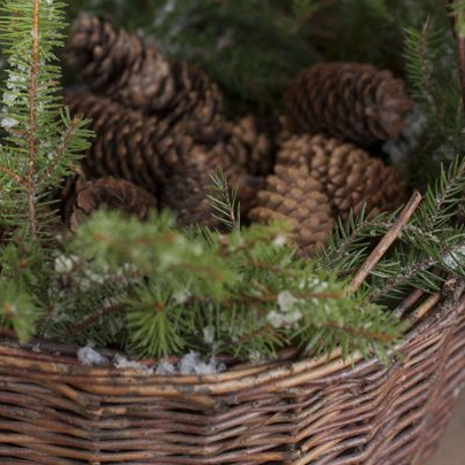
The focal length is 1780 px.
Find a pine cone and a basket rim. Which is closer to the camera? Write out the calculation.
Pine cone: pixel (145, 78), depth ≈ 103.8 cm
Basket rim: pixel (229, 380), depth ≈ 81.5 cm
Depths: 81.5 < 103.8
Closer to the camera: basket rim
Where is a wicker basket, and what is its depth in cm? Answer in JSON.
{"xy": [170, 436], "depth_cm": 83.0}
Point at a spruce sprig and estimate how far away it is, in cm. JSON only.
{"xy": [23, 119], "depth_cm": 83.8}
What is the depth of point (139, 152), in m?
0.989
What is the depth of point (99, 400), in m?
0.816
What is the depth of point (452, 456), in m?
1.028
